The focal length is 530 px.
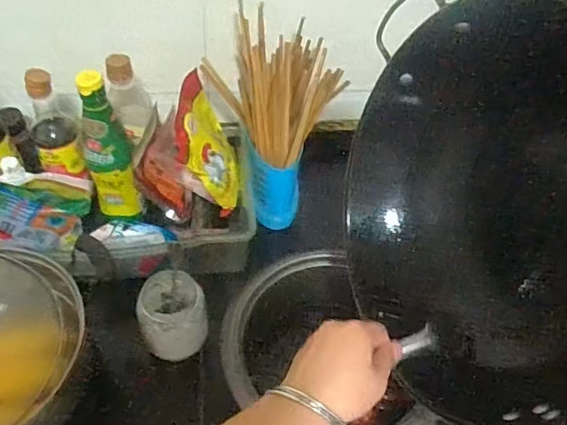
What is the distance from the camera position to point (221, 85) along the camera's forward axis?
2.563ft

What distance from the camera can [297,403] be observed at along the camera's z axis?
0.380 m

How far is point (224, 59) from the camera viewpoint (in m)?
0.852

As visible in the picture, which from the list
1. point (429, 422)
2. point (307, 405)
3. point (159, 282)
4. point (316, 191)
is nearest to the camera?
point (307, 405)

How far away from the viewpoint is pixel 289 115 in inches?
30.15

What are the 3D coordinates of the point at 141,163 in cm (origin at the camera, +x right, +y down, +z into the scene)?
(-20.6, -7.2, 77.4)

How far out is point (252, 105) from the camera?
77.6cm

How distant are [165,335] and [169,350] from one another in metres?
0.024

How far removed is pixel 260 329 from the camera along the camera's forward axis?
2.258ft

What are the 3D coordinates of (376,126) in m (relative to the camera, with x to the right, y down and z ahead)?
(0.095, -0.088, 0.547)

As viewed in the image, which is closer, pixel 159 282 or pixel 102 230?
pixel 159 282

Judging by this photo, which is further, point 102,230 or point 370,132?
point 102,230

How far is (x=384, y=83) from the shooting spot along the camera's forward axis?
52.8 centimetres

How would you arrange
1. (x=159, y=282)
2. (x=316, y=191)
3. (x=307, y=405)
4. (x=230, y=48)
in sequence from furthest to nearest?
(x=316, y=191), (x=230, y=48), (x=159, y=282), (x=307, y=405)

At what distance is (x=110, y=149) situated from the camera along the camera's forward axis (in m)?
0.719

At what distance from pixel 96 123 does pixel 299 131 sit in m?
0.275

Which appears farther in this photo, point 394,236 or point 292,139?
point 292,139

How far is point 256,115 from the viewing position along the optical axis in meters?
0.780

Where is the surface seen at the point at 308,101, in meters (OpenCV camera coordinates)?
(0.035, -0.156, 0.748)

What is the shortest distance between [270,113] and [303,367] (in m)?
0.447

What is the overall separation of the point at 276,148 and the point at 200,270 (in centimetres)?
20.8

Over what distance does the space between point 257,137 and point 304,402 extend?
0.480 meters

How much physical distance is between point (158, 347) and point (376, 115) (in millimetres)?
375
